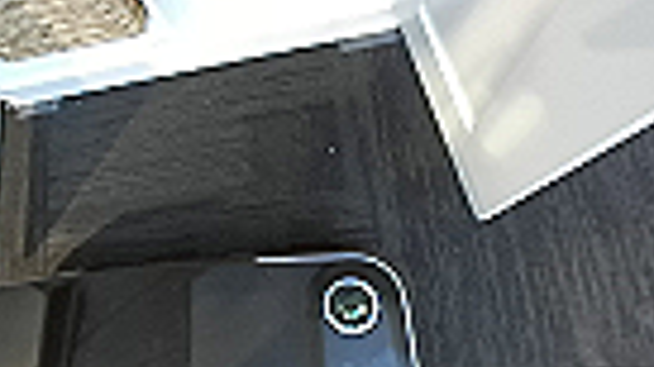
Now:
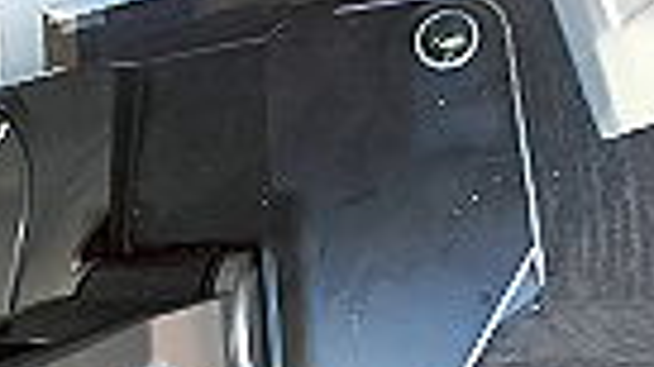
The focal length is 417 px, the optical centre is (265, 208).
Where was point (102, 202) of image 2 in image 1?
out of view
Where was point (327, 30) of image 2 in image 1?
[246, 278]
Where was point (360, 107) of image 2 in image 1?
[276, 360]
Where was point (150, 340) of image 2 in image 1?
out of view
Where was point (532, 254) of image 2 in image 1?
out of view
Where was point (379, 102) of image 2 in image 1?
[294, 356]
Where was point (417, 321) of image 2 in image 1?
out of view
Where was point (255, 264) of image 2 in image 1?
out of view
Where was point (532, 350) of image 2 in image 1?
out of view
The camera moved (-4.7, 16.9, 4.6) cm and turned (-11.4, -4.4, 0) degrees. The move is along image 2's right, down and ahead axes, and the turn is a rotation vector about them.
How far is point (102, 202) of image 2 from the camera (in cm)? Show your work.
Same point in image 1: out of view, so can't triangulate
Estimated depth ≈ 47.7 cm
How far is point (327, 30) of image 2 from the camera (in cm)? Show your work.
Same point in image 1: (246, 278)
Lens distortion: small
Corrected for the turn = (246, 278) rotated by (11.4, 4.4, 0) degrees = (278, 194)
Parallax in y = 194 - 30 = 164 px
Pixels from centre = 194 - 208 = -14 px
Depth = (focal length × move down - pixels from centre × move ahead) / parallax = (417 × 16.9 - (-14) × 4.6) / 164 = (7047.3 - (-64.4)) / 164 = 7111.7 / 164 = 43.4 cm
